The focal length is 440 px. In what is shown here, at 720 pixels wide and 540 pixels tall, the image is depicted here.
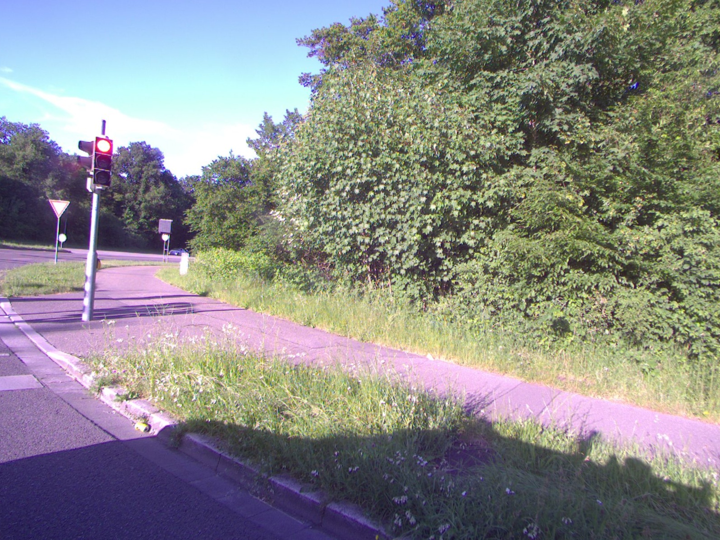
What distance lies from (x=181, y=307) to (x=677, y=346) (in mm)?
10095

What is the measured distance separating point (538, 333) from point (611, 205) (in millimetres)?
2513

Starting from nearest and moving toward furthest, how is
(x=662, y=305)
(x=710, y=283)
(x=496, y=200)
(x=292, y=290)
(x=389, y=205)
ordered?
(x=710, y=283), (x=662, y=305), (x=496, y=200), (x=389, y=205), (x=292, y=290)

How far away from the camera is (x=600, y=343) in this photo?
743 centimetres

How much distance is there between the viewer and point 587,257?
7.55 metres

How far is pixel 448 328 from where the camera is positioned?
8.95m

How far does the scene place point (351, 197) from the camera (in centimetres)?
1115

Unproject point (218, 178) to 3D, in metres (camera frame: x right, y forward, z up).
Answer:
(-8.94, 28.46, 5.53)

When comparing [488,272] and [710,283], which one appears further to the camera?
[488,272]

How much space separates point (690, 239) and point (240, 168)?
2661cm

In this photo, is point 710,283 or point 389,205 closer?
point 710,283

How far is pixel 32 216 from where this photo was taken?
64.1 meters

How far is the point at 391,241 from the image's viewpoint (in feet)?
33.1

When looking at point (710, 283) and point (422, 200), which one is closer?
point (710, 283)

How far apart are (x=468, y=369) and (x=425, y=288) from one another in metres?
3.97

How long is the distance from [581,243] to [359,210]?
4911 millimetres

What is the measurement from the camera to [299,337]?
8.20 metres

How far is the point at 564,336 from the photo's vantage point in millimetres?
7816

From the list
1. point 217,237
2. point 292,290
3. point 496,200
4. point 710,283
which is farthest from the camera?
point 217,237

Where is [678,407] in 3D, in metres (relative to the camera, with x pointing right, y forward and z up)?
(4.16, 5.66, -1.74)

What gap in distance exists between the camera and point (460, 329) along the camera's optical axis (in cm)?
879

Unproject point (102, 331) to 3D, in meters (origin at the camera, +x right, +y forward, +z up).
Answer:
(-4.31, 7.53, -0.99)

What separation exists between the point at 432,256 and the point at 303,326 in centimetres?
352
